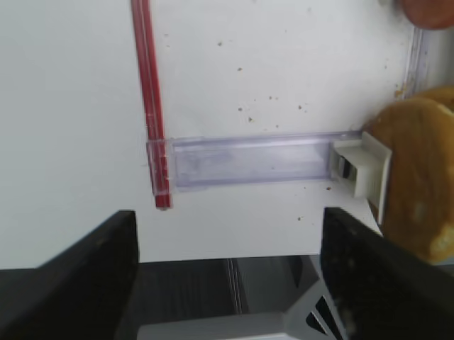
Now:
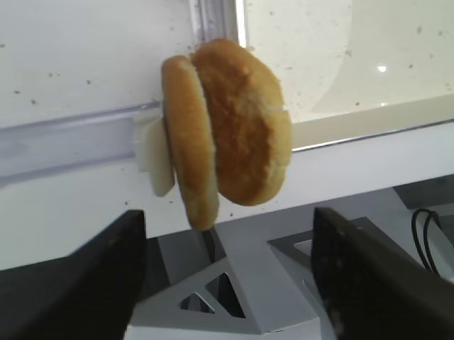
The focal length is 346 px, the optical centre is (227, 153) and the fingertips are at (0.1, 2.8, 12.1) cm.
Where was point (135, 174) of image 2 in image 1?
[315, 194]
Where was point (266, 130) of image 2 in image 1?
out of view
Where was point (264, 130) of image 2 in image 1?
out of view
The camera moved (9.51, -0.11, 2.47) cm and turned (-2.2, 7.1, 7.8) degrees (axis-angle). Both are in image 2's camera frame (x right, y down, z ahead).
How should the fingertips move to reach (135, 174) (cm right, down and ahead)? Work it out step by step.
Match in image 1: (315, 194)
Lens distortion: small
With the camera's turn undone = (315, 194) rotated by (2.2, -7.1, -7.8) degrees = (274, 171)
Shift in x = 274 - 135 = 139 px
Pixels from centre = 274 - 227 = 47 px
Depth = (focal length * move right - pixels from centre * move ahead) / shift = (346 * 9.51 - 47 * 2.47) / 139 = (3290.46 - 116.09) / 139 = 3174.37 / 139 = 22.8 cm
Right of the camera = (x - centre x) * depth / focal length = (135 - 227) * 22.8 / 346 = -6.1 cm
Down from the camera = (y - centre y) * depth / focal length = (174 - 153) * 22.8 / 346 = 1.4 cm
From the fingertips = (right, down, depth) - fingertips = (-6.1, 1.4, 22.8) - (0.1, 2.8, 12.1) = (-6.2, -1.4, 10.7) cm
Between the fingers? no
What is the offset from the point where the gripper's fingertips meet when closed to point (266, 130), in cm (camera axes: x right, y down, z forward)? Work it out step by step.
Match in image 1: out of view, so can't triangulate
Depth by eye ≈ 15.0 cm
Right of the camera = (x - centre x) * depth / focal length = (266 - 227) * 15.0 / 346 = 1.7 cm
Down from the camera = (y - centre y) * depth / focal length = (130 - 153) * 15.0 / 346 = -1.0 cm
From the fingertips = (right, down, depth) - fingertips = (1.7, -1.0, 15.0) - (0.1, 2.8, 12.1) = (1.6, -3.8, 2.9) cm
Between the fingers? no
